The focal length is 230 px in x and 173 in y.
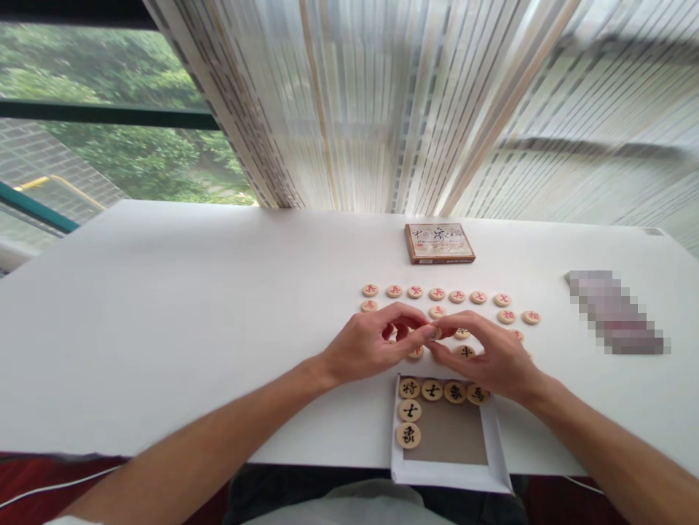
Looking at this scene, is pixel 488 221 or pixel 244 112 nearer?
pixel 244 112

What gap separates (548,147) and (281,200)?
0.53 meters

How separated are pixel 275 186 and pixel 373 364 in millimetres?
448

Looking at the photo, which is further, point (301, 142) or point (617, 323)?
point (301, 142)

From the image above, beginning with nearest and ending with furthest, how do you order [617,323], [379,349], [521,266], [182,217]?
[379,349], [617,323], [521,266], [182,217]

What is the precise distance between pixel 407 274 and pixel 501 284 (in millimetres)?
161

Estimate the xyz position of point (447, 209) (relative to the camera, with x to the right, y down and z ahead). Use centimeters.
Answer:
(21.4, -15.3, 46.1)

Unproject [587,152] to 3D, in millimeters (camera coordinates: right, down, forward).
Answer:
(426, -261, 336)

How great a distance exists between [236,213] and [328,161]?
0.26 metres

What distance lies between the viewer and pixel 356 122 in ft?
1.14

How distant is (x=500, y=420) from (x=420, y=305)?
19.0 cm

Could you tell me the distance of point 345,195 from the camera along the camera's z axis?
0.49 m

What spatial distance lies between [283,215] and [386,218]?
228mm

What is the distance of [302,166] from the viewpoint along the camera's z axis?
0.45 meters

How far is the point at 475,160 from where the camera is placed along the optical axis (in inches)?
13.47

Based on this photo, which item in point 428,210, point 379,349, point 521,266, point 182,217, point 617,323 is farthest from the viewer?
point 182,217

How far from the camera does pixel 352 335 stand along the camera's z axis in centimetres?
23.7

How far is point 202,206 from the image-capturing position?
55.9 centimetres

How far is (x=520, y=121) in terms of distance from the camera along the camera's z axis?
31.1 cm

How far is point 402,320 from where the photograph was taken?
25.8 centimetres

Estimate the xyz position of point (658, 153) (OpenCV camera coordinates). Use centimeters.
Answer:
(54.4, -25.7, 31.0)

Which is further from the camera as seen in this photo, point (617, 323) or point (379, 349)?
point (617, 323)

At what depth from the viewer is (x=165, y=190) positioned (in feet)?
29.49
